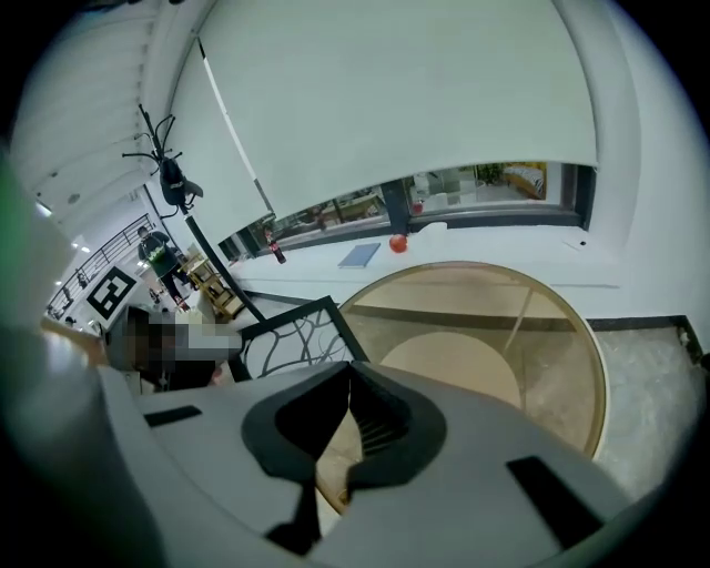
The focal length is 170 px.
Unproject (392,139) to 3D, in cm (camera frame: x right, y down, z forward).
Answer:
(14.6, -54.2, 51.9)

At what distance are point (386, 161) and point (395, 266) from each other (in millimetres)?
430

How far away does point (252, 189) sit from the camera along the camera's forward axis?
996 millimetres

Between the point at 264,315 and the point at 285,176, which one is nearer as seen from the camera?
the point at 285,176

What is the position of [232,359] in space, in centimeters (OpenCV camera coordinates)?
(-13.8, 8.9, 15.7)

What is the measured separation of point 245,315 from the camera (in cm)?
155.9

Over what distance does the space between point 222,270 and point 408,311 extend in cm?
103.3

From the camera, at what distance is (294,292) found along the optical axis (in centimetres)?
124.0

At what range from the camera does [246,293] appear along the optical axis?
1.896 metres

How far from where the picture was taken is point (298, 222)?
1.314 meters

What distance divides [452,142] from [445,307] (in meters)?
0.569

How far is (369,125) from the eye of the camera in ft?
1.686

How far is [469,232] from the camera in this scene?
65.1 cm

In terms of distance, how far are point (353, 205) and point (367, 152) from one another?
1.554 feet

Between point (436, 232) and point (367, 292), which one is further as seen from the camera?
point (436, 232)

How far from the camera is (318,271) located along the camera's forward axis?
0.922 meters

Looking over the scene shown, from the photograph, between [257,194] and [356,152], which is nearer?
[356,152]
